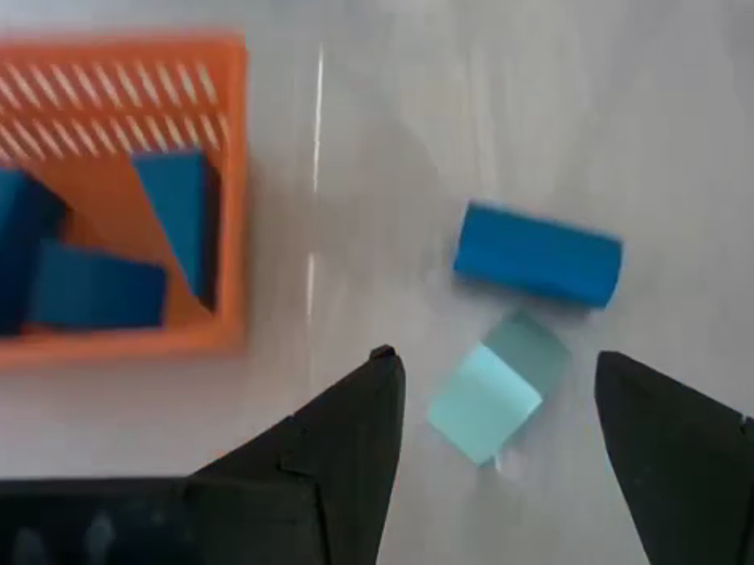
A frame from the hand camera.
With this view, which vertical direction should the gripper go to avoid bumping into the pale teal block near column 483, row 403? up
Lateral avoidance of the medium blue round bar near column 539, row 259: which direction should the gripper move? left
Relative to the photo, should the pale teal block near column 483, row 403 be pushed down or up so it arrives at the medium blue round bar near column 539, row 259? up
Would the gripper's fingertips stop short of the pale teal block near column 483, row 403 on a forward move of 31 mm? Yes
